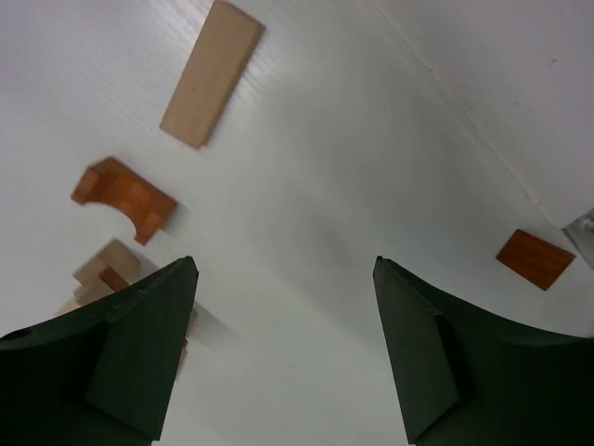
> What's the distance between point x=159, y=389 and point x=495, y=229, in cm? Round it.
26 cm
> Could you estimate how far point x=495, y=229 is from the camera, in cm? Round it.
28 cm
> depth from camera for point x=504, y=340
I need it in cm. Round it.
6 cm
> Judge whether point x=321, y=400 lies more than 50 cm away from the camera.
no
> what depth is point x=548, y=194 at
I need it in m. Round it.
0.26 m
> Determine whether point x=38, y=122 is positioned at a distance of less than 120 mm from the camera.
no
